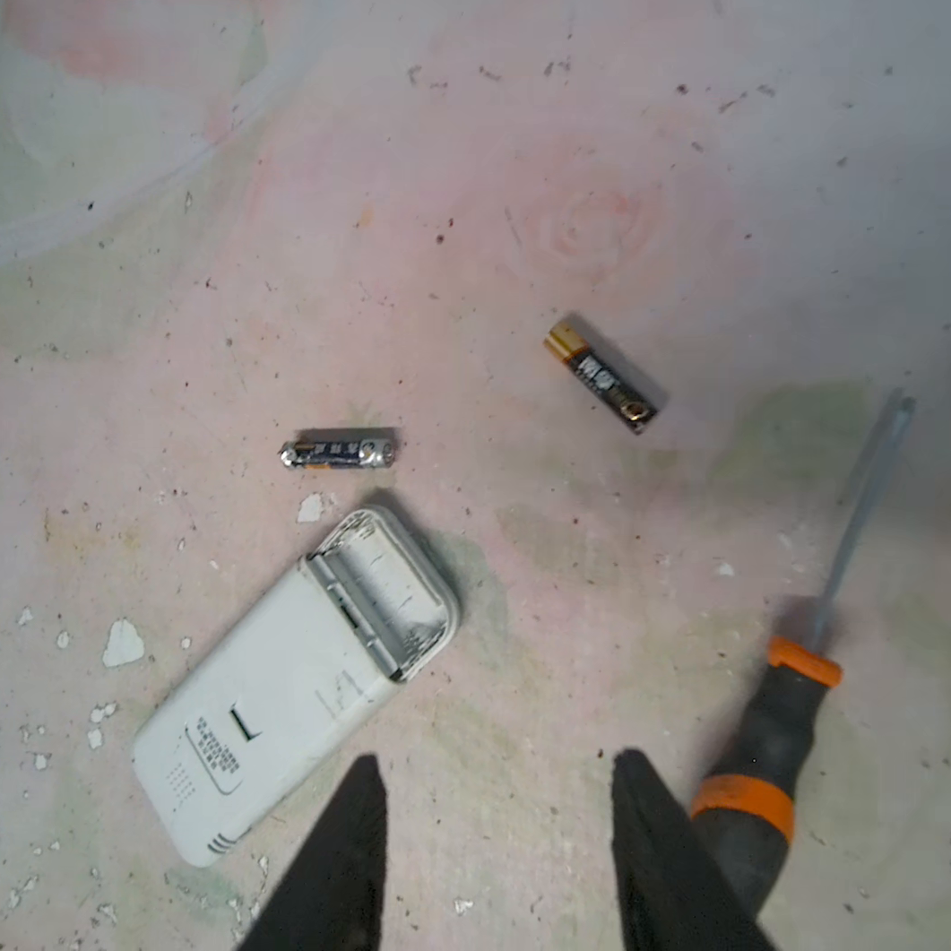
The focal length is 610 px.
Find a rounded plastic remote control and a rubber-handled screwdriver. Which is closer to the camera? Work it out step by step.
Rounded plastic remote control: pixel (286, 685), depth ≈ 21.0 cm
Rubber-handled screwdriver: pixel (765, 741), depth ≈ 16.9 cm
Depths: 16.9 < 21.0
Closer: rubber-handled screwdriver
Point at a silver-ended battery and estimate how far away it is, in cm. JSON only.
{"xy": [340, 452], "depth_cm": 22.0}
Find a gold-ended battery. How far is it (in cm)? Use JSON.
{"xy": [602, 374], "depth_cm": 19.6}
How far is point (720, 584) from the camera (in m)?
0.19
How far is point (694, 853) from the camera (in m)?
0.07
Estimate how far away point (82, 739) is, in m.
0.25
